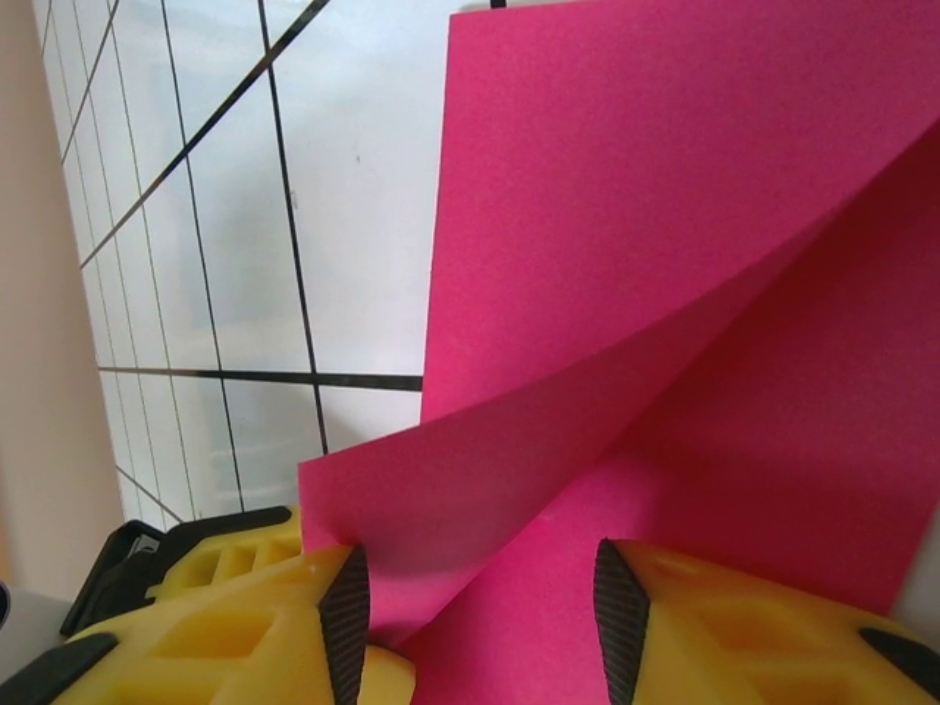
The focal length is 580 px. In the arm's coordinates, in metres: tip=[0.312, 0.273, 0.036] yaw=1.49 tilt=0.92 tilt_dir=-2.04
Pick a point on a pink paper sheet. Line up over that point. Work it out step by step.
Pink paper sheet: at (648, 154)
Going straight down, the gripper lands at: (571, 534)
Gap right in the picture ≈ 0.015 m
Gap up in the picture ≈ 0.064 m
Picture right, in the arm's axes = (cos(yaw), sin(yaw)) = (cos(1.49), sin(1.49)) = (0.081, 0.997)
Picture up, in the arm's axes = (-sin(yaw), cos(yaw)) = (-0.997, 0.081)
Move = gap right × picture right + gap up × picture up = 0.015 × (0.081, 0.997) + 0.064 × (-0.997, 0.081) = (-0.063, 0.020) m
Target = tip + move = (0.312, 0.273) + (-0.063, 0.020) = (0.249, 0.293) m
Length of the move = √((-0.063)² + 0.020²) = 0.066 m
Lined up before moving (within 0.02 m)? 0.066 ≥ 0.02, so no
